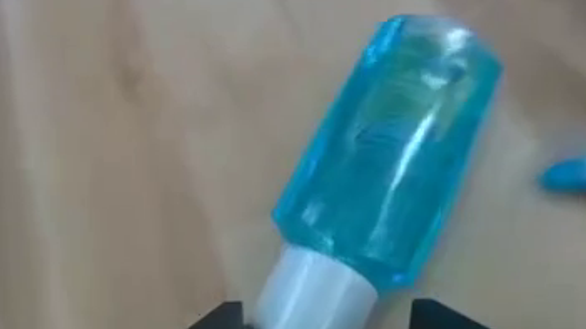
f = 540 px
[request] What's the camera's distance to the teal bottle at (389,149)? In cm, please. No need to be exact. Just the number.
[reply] 12
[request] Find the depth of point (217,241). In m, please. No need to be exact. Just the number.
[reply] 0.14
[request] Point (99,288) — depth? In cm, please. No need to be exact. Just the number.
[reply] 13
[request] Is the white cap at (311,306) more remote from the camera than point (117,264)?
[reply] no
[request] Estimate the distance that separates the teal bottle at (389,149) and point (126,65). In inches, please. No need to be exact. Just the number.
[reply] 4
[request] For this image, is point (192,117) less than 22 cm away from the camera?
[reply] yes
